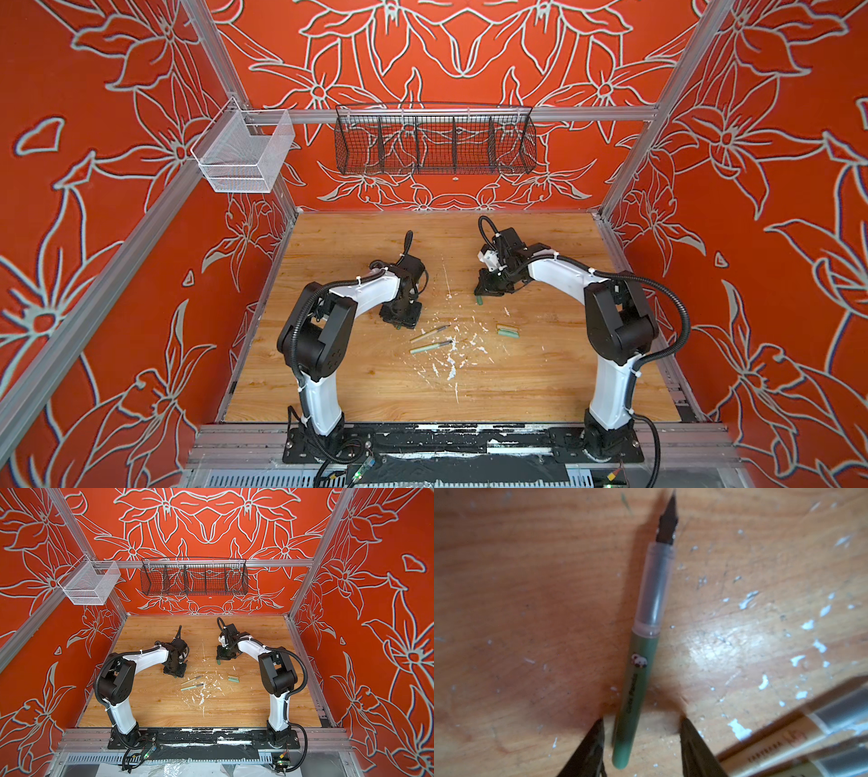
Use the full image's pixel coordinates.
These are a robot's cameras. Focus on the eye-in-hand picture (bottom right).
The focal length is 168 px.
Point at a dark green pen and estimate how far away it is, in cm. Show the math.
Pixel: (639, 669)
Endpoints: (632, 628), (660, 632)
Apparent span = sqrt((660 - 632)^2 + (632 - 628)^2) = 28 px
Real span ≈ 1.2 cm
Distance = focal length * real span / apparent span = 168 * 1.2 / 28 = 7.2 cm
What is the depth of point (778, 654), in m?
0.082
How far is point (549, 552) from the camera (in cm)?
6.4
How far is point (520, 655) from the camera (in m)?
0.079
